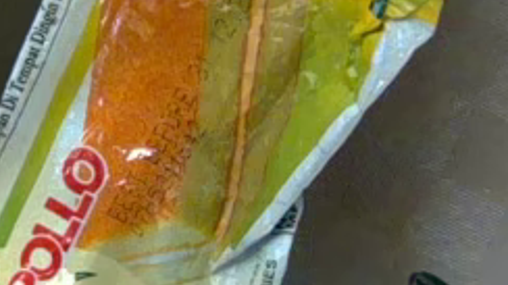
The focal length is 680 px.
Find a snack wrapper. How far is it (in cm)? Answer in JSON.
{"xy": [240, 7], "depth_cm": 8.8}
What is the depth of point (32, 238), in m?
0.091
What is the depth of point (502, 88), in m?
0.108
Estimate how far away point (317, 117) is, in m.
0.088
